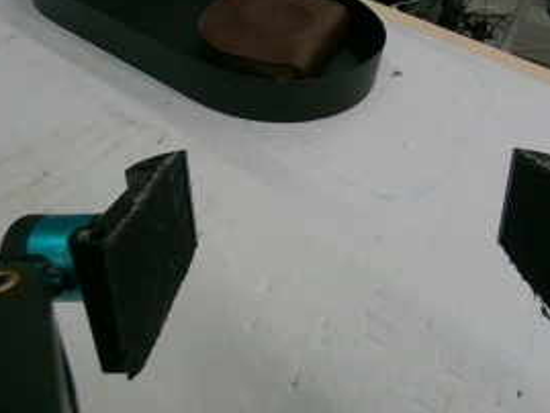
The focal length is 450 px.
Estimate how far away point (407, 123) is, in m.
0.286
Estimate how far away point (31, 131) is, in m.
0.238
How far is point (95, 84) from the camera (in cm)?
27.4
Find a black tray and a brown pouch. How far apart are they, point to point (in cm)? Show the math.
Black tray: at (129, 3), depth ≈ 35.3 cm
Brown pouch: at (272, 27), depth ≈ 29.0 cm
Gap in the image plane ≈ 12.8 cm
Depth gap = 35.3 - 29.0 = 6.3 cm
Straight-line distance = sqrt(gap in the image plane^2 + depth gap^2) = sqrt(12.8^2 + 6.3^2) = 14.3 cm
